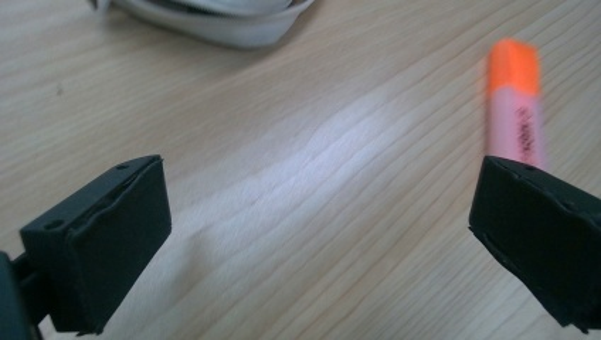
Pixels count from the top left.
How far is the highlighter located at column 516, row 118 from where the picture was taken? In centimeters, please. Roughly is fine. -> 16
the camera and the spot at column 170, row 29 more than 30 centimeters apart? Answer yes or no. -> No
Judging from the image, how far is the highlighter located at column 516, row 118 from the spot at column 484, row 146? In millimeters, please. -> 20
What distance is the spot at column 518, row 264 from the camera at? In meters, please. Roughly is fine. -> 0.07
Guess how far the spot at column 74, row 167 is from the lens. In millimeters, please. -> 128
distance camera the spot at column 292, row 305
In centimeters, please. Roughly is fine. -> 12
